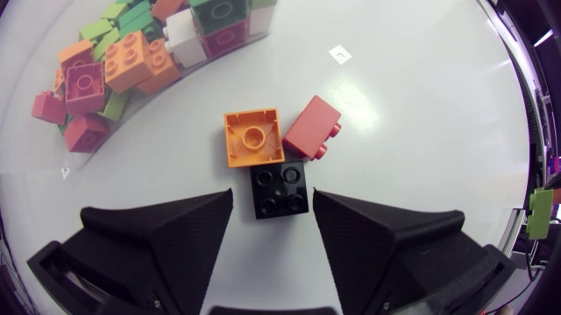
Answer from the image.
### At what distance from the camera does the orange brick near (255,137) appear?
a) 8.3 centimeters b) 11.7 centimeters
b)

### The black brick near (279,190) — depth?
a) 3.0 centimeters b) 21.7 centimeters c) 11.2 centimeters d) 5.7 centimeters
c)

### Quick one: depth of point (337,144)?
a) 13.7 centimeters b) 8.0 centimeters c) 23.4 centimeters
a)

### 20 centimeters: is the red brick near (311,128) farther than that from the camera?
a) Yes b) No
b)

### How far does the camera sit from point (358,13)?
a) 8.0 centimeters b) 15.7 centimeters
b)

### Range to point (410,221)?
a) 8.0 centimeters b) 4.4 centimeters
b)

